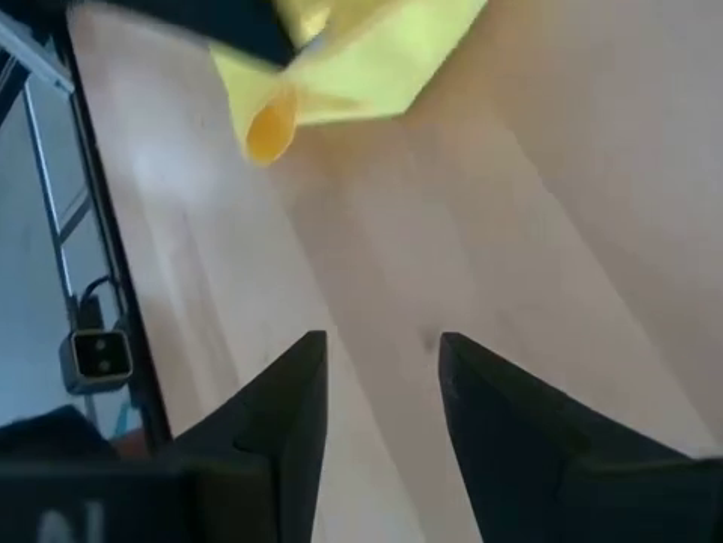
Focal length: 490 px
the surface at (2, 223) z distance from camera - 249.2 centimeters.
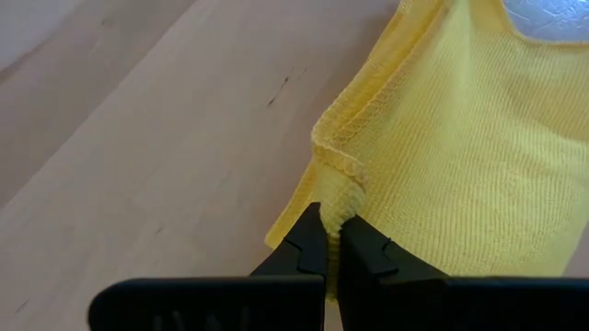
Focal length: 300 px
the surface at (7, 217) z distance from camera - 14.2 centimeters.
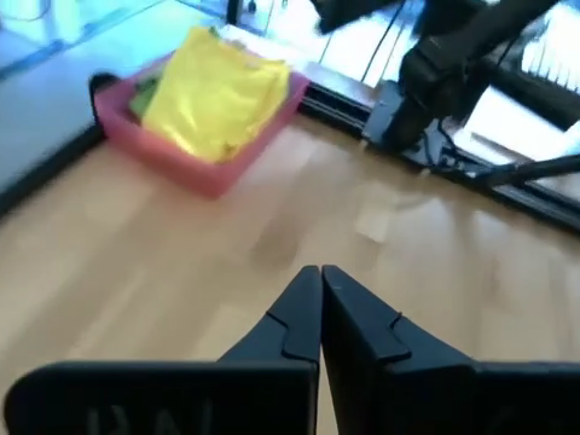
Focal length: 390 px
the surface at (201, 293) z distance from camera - 40.5 centimeters.
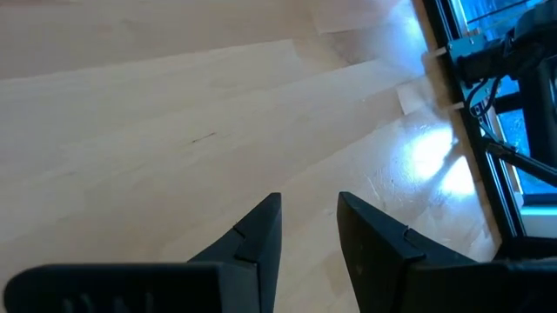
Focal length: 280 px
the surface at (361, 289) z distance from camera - 7.8 centimeters.
